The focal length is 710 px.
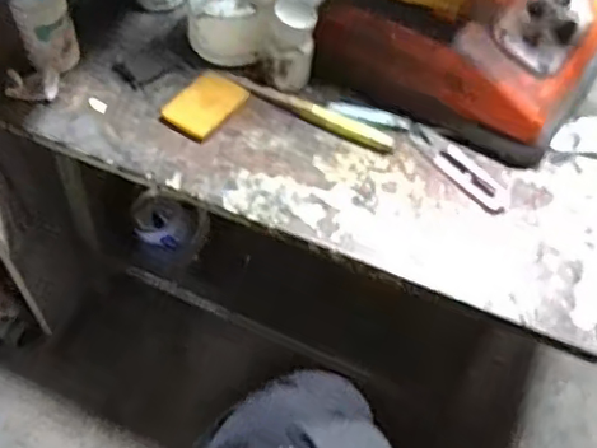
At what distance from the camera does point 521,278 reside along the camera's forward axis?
22.44 inches

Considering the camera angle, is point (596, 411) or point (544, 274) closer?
point (544, 274)

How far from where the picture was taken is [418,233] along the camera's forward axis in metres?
0.588

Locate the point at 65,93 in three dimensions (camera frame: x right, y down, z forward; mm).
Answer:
(-219, -123, 642)

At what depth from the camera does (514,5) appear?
612 mm

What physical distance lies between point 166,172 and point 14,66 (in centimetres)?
18.0

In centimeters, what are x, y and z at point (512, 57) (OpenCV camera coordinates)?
(17.1, -13.5, 59.4)

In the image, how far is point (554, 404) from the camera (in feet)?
3.080

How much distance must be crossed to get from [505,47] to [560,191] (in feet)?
0.417

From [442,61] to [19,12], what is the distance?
366mm

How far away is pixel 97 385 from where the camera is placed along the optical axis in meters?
0.935

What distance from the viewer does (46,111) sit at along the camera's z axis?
63.5 cm

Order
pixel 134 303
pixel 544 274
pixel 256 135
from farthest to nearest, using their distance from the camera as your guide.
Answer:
pixel 134 303 → pixel 256 135 → pixel 544 274

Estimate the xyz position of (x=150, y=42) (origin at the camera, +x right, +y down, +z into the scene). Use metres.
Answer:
(-0.146, -0.179, 0.682)

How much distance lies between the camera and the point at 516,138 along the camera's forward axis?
0.605 metres

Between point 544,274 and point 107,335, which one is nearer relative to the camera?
point 544,274

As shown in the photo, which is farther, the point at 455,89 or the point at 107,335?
the point at 107,335

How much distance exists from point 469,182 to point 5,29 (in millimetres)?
425

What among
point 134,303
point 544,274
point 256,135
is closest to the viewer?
point 544,274

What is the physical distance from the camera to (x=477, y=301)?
556 mm

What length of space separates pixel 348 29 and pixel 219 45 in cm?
12.1

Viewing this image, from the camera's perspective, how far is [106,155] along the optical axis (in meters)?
0.610

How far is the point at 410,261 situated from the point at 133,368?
0.513m
